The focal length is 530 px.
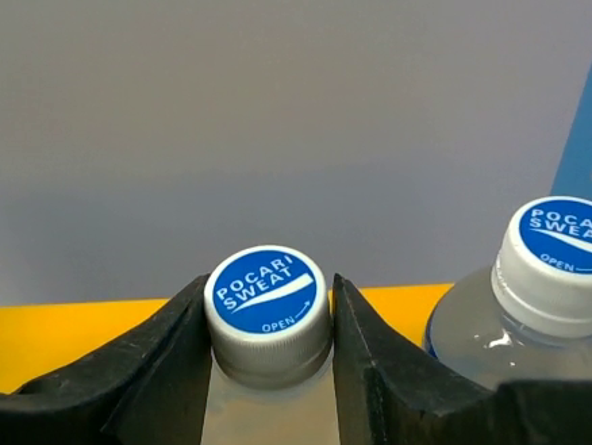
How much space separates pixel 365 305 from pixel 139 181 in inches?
13.93

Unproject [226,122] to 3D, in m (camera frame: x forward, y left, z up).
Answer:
(0.397, 0.052, 0.075)

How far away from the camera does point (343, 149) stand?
41.6cm

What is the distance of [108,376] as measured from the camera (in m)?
0.08

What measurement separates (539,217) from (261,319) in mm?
73

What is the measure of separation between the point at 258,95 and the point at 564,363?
28.9 centimetres

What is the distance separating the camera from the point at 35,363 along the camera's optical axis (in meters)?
0.35

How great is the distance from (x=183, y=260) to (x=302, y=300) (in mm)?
398

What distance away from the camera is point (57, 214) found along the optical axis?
46.2 cm

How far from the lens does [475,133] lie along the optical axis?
40.6 centimetres

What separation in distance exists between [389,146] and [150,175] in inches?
7.62

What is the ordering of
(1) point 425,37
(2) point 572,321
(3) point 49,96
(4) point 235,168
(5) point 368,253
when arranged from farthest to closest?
(5) point 368,253, (4) point 235,168, (3) point 49,96, (1) point 425,37, (2) point 572,321

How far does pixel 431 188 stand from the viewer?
446mm

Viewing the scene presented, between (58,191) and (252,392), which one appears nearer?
(252,392)

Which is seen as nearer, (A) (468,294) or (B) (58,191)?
(A) (468,294)

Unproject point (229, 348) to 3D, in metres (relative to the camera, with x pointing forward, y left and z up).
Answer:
(0.120, 0.015, -0.028)

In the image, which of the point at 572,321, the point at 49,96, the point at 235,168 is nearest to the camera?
the point at 572,321

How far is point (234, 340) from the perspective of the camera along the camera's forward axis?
0.384 feet

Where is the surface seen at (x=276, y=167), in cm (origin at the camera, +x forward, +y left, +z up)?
(42.8, 1.6, 4.5)

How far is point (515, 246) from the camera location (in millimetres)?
128

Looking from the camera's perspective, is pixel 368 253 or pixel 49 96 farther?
pixel 368 253

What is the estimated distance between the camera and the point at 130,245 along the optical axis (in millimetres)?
491

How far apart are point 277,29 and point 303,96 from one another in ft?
0.18
